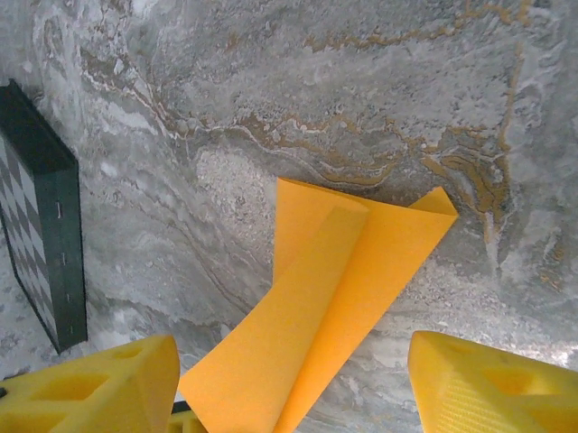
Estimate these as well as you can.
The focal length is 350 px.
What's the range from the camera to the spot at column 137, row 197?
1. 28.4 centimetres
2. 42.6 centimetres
1
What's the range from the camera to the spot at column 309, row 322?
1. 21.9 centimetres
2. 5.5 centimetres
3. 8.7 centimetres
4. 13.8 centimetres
4
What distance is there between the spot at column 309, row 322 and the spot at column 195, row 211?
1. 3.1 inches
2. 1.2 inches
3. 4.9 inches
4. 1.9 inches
3
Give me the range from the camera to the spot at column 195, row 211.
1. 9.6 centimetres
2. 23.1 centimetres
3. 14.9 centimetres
2
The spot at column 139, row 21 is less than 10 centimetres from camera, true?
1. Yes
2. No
2
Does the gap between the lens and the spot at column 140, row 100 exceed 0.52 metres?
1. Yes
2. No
2
